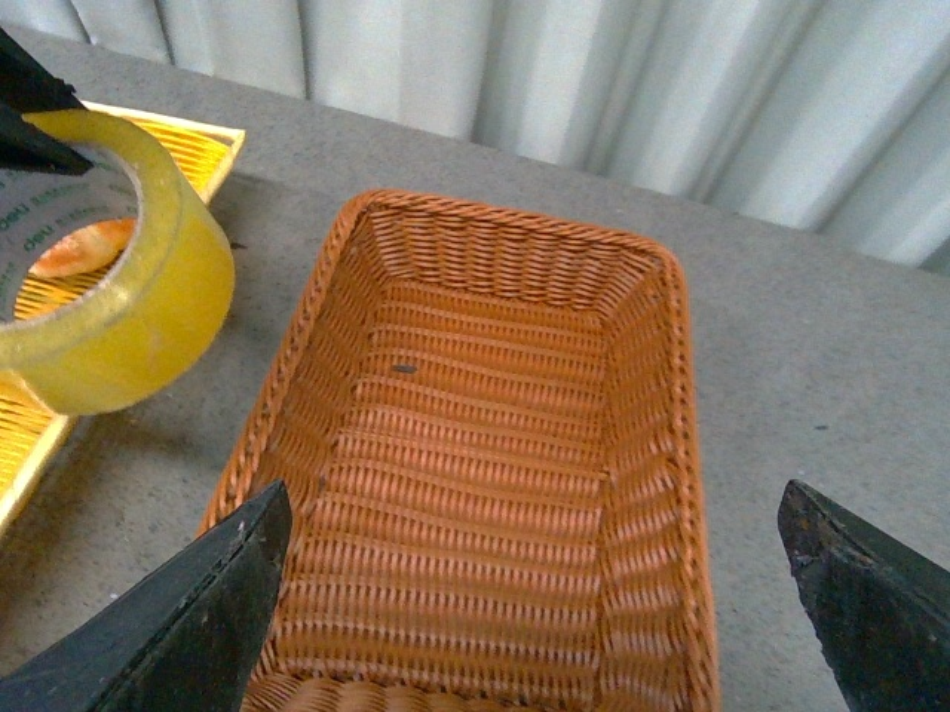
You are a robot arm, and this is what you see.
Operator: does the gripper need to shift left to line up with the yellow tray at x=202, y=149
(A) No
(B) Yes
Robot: B
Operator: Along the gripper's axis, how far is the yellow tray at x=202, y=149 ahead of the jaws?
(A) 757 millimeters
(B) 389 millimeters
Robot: B
